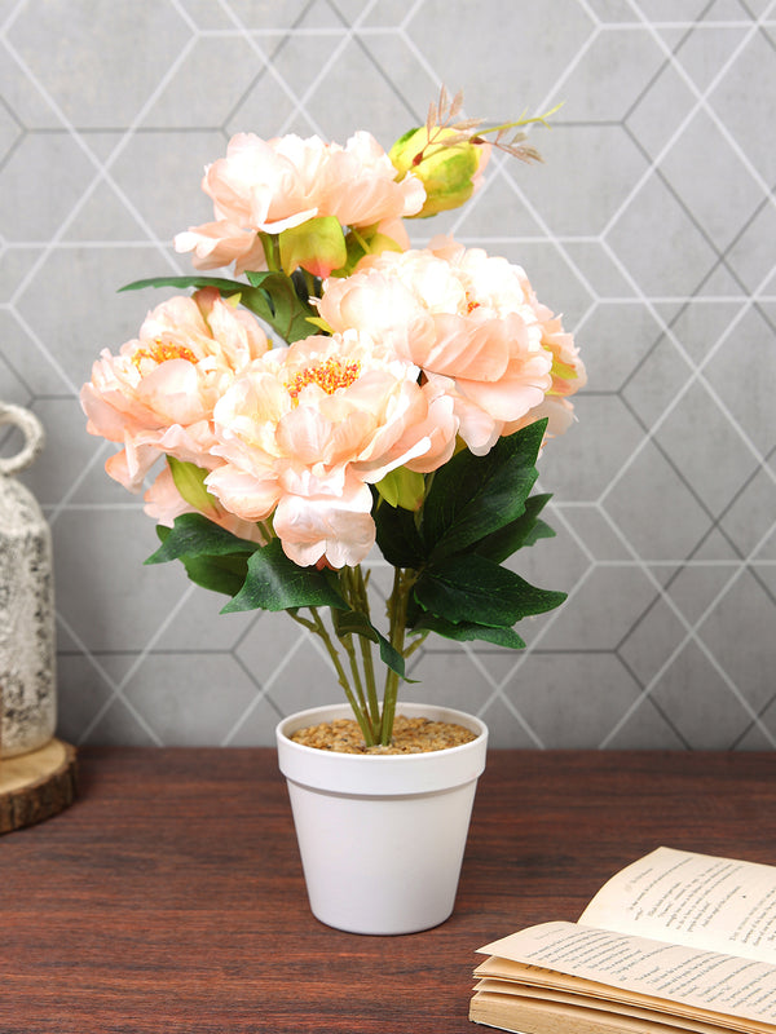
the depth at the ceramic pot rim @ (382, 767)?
81.7 centimeters.

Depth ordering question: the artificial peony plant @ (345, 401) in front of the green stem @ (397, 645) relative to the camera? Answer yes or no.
Yes.

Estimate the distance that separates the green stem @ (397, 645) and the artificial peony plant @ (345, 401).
19.3 centimeters.

